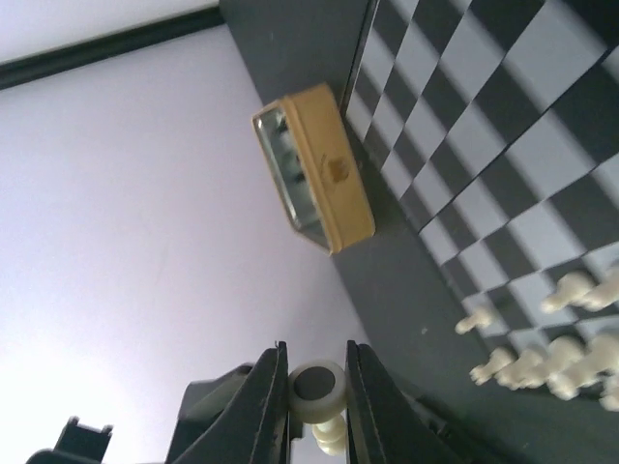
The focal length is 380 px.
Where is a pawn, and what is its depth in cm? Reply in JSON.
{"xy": [501, 358], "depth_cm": 26.8}
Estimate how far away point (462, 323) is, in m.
0.27
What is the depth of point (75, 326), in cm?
64.8
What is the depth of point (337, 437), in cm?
10.0
